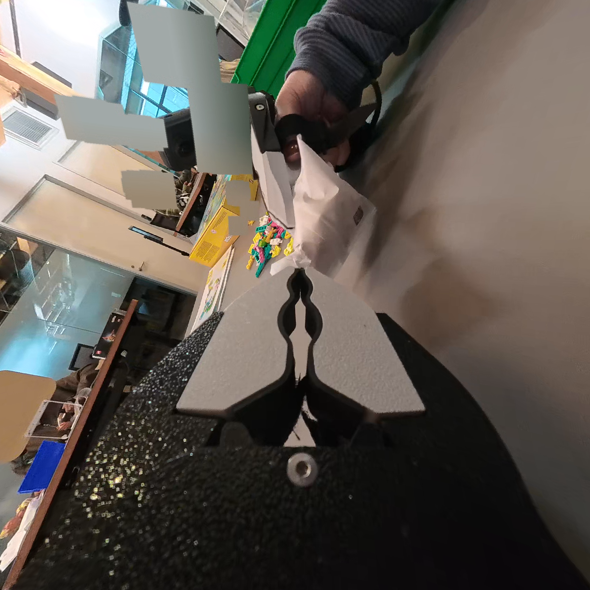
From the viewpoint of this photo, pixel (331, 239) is 16 centimetres away.
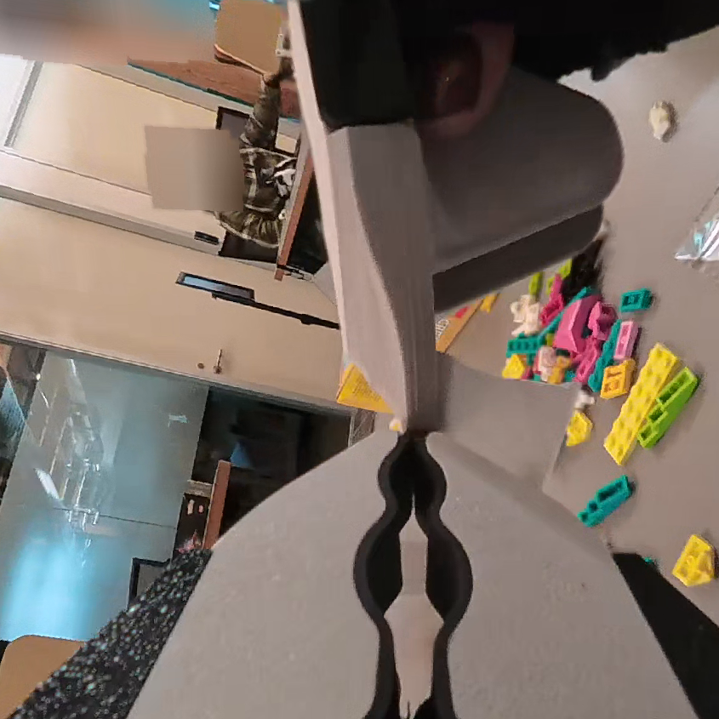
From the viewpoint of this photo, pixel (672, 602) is 8 centimetres away.
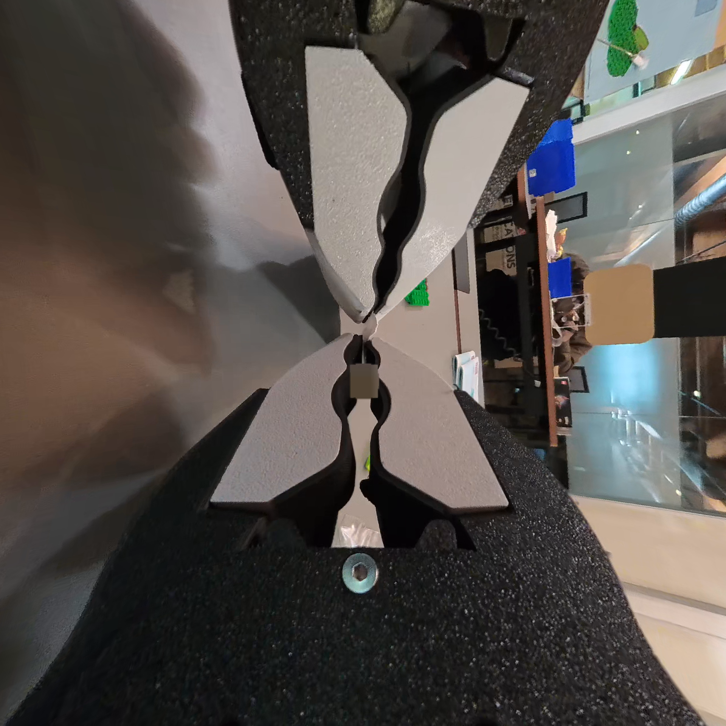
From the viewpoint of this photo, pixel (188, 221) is 12 centimetres away.
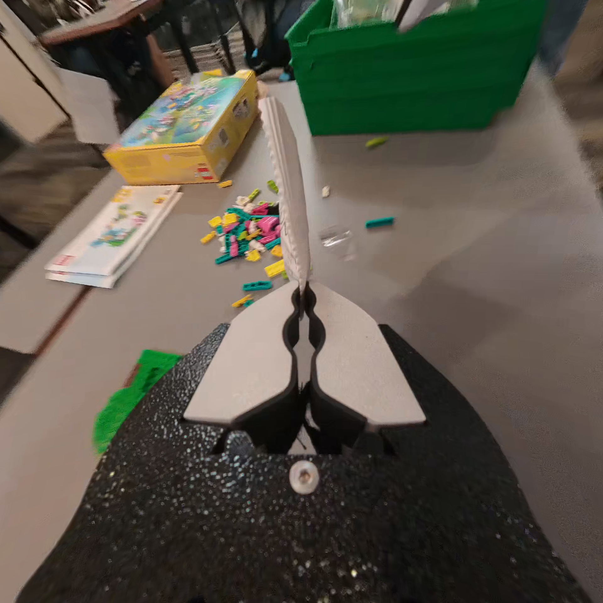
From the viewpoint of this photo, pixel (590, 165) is 119 centimetres away.
